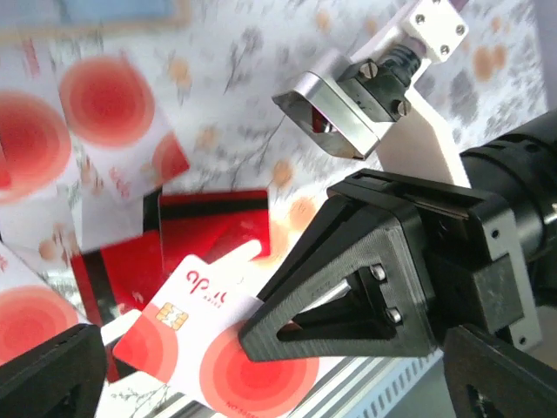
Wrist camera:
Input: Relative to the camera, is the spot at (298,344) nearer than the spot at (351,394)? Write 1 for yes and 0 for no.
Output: 1
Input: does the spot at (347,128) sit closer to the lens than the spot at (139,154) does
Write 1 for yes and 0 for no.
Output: 1
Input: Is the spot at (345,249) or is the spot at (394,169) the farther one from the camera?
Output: In terms of distance to the camera, between the spot at (345,249) and the spot at (394,169) the larger belongs to the spot at (394,169).
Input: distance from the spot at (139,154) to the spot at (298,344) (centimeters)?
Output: The spot at (139,154) and the spot at (298,344) sit about 15.2 centimetres from each other.
